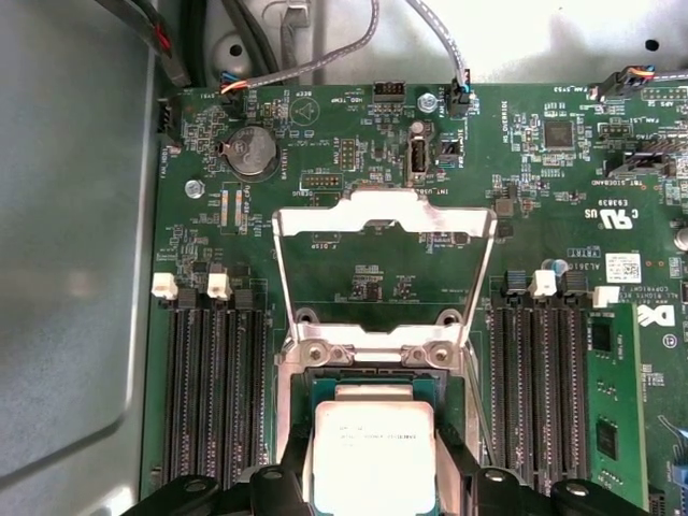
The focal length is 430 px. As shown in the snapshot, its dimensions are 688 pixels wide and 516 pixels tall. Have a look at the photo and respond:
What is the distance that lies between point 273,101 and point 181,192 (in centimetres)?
5.4

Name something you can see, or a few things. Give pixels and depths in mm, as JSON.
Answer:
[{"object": "cpu cover", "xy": [323, 219], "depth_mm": 116}]

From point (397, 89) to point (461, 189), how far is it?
48 mm

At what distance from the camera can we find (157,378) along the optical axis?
165 mm

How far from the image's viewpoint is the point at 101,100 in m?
0.14

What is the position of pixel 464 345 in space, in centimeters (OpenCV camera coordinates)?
(4.5, 3.0, 15.6)

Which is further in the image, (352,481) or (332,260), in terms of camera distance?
(332,260)

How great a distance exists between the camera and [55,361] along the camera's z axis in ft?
0.40

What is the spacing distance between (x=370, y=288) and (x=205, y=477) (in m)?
0.09

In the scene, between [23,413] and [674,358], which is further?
[674,358]

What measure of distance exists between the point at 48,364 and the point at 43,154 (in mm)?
59

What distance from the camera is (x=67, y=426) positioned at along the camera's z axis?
0.13 m

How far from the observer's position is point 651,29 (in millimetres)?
186

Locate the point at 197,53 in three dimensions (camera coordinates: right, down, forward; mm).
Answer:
(-67, -97, 194)

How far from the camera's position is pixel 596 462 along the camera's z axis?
14.8cm

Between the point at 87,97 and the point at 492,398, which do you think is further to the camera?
the point at 492,398

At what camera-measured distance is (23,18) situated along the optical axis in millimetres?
109

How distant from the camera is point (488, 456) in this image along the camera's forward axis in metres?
0.16
